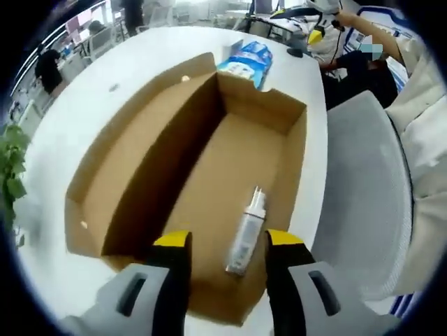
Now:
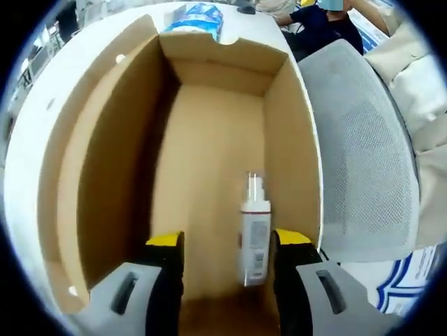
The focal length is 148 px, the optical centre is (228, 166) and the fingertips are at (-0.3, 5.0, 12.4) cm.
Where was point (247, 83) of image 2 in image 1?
[275, 123]
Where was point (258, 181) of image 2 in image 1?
[262, 195]
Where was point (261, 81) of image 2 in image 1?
[286, 123]
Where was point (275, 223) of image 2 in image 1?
[266, 227]
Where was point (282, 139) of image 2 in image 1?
[286, 168]
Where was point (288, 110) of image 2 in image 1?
[294, 149]
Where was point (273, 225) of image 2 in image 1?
[264, 228]
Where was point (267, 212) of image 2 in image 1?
[261, 218]
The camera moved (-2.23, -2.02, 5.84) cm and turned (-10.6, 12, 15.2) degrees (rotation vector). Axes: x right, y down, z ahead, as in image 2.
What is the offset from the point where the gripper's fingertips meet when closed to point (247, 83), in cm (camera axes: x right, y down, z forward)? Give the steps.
In image 1: (275, 123)
Lens distortion: noticeable, but triangulation still works here
With the camera's turn undone = (275, 123) rotated by (10.6, -12, -15.2) degrees = (228, 86)
Disparity in x = 228 - 247 = -19 px
Pixels from centre = 228 - 228 = 0 px
Depth = (focal length · move right - pixels from centre · move ahead) / disparity = (148 · (-2.23) - 0 · 5.84) / (-19) = (-330.04 - 0) / (-19) = -330.04 / (-19) = 17.4 cm
Right of the camera ≈ 2.5 cm
Down from the camera ≈ -11.0 cm
Offset = (right, down, depth) - fingertips = (2.5, -11.0, 17.4) - (-0.3, 5.0, 12.4) = (2.8, -16.0, 5.0) cm
Is that point where the fingertips would close? no
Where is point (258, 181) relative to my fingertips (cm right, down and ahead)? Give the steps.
In image 1: (262, 195)
Lens distortion: small
With the camera's turn undone = (262, 195) rotated by (10.6, -12, -15.2) degrees = (233, 162)
Disparity in x = 233 - 258 = -25 px
Pixels from centre = 233 - 228 = 5 px
Depth = (focal length · move right - pixels from centre · move ahead) / disparity = (148 · (-2.23) - 5 · 5.84) / (-25) = (-330.04 - 29.2) / (-25) = -359.24 / (-25) = 14.4 cm
Right of the camera = (x - centre x) · depth / focal length = (258 - 228) · 14.4 / 148 = 2.9 cm
Down from the camera = (y - centre y) · depth / focal length = (181 - 166) · 14.4 / 148 = 1.5 cm
Offset = (right, down, depth) - fingertips = (2.9, 1.5, 14.4) - (-0.3, 5.0, 12.4) = (3.2, -3.5, 2.0) cm
Is that point where the fingertips would close? no
